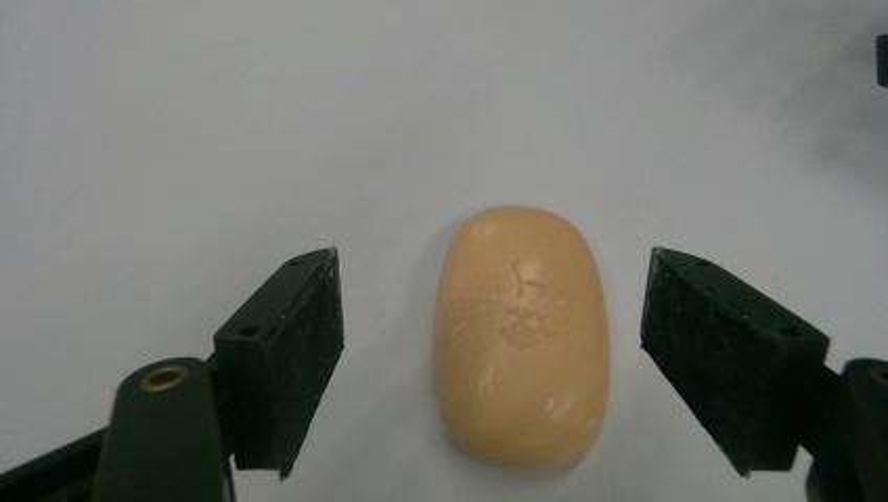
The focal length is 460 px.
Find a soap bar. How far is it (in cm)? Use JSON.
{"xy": [522, 360], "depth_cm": 13.9}
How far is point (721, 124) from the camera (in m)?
0.222
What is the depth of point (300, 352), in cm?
7.8
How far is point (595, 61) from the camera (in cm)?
24.3
